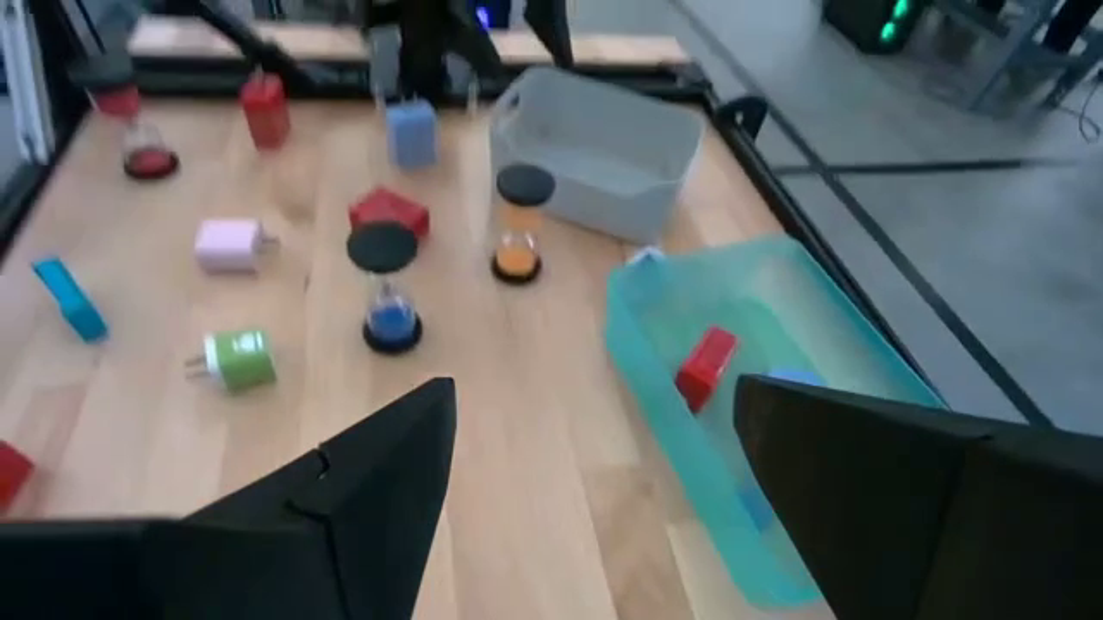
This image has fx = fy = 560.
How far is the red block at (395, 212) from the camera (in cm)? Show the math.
Real size ≈ 6.6 cm
Edges: (354, 205), (427, 218)
Apparent size = √((427 - 354)² + (218 - 205)²) = 74 px
Distance from the camera = focal length × real size / apparent size = 560 × 6.6 / 74 = 49.9 cm
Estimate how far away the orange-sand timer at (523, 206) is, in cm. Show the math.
Real size ≈ 10.4 cm
Edges: (519, 283), (526, 165)
Apparent size = √((526 - 519)² + (283 - 165)²) = 118 px
Distance from the camera = focal length × real size / apparent size = 560 × 10.4 / 118 = 49.4 cm
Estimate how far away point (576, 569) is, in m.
0.351
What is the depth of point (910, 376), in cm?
40.3
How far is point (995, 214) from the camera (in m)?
2.194
